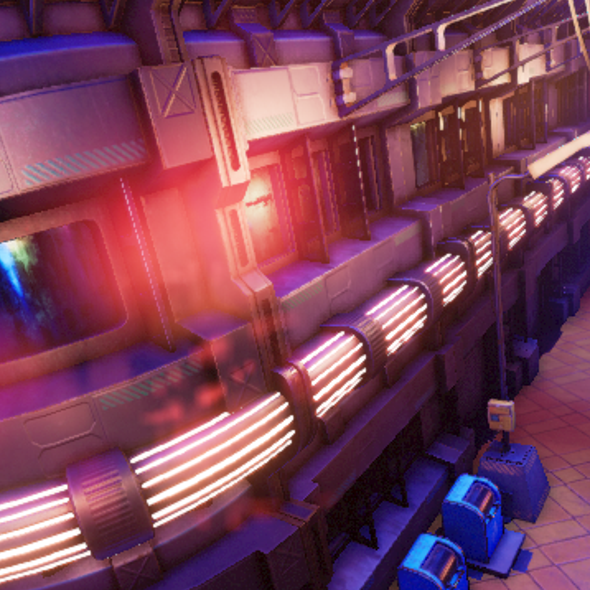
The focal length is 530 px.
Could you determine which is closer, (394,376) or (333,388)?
(333,388)

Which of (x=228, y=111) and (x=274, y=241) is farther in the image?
(x=274, y=241)

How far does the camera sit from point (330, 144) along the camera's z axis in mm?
7905

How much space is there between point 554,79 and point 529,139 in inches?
80.1

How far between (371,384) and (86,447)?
5096mm

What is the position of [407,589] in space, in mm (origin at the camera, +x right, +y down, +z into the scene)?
(1593, 4192, 7278)

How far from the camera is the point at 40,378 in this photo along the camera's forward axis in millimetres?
4534

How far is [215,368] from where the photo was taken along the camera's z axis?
15.8ft

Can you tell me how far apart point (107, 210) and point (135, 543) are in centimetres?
298

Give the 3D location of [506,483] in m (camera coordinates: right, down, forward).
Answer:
(3.66, 3.38, 9.57)

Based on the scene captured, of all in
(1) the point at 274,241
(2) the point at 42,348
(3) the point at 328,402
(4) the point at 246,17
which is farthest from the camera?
(1) the point at 274,241

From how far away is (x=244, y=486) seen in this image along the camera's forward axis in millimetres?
5966

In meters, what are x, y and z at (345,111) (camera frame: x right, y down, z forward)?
(0.54, -2.18, 7.06)

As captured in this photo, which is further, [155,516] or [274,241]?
[274,241]

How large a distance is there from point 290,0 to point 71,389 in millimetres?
4992

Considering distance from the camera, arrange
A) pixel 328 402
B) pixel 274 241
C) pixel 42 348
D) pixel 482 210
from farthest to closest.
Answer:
pixel 482 210 > pixel 274 241 > pixel 328 402 > pixel 42 348

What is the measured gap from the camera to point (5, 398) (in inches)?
170

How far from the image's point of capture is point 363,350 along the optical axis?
6.50m

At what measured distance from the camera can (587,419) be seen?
1235 centimetres

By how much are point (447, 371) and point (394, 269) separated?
2.54 metres

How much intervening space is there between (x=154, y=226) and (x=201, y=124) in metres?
0.98

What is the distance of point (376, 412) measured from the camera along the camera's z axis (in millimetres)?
7992

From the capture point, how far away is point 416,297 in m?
7.77
